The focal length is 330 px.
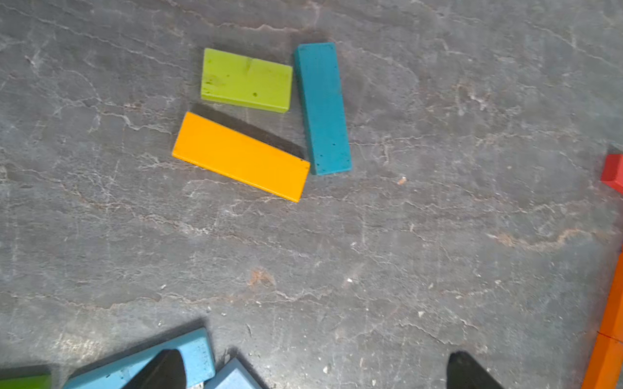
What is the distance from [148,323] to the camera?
0.224 meters

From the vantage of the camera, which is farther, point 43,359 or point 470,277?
point 470,277

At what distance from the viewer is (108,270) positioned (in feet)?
0.704

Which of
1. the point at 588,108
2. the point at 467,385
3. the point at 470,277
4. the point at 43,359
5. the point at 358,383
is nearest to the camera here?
the point at 467,385

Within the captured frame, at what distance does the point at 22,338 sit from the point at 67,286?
3.7 centimetres

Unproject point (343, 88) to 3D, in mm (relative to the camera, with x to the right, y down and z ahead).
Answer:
(26, -80, 260)

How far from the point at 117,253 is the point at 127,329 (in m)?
0.048

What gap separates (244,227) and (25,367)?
0.154 metres

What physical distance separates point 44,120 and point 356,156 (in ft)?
0.698

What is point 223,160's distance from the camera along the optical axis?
220 millimetres

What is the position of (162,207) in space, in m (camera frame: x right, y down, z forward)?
(-0.102, 0.008, 0.223)

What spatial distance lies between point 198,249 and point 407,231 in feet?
0.563

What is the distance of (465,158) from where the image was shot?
298 millimetres

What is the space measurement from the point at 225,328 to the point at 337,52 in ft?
0.704

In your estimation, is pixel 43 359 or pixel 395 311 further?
pixel 395 311

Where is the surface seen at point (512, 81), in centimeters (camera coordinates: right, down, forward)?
(19.4, -10.2, 31.2)

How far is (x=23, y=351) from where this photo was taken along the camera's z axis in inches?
7.98

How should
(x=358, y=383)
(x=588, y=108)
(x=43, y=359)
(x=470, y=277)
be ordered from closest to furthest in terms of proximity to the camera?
(x=43, y=359)
(x=358, y=383)
(x=470, y=277)
(x=588, y=108)

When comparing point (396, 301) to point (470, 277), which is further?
point (470, 277)

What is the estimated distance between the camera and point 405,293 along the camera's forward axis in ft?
0.933

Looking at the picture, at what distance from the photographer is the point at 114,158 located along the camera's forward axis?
0.697ft

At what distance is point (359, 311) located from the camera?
0.272 metres

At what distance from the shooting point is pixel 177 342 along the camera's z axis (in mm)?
221
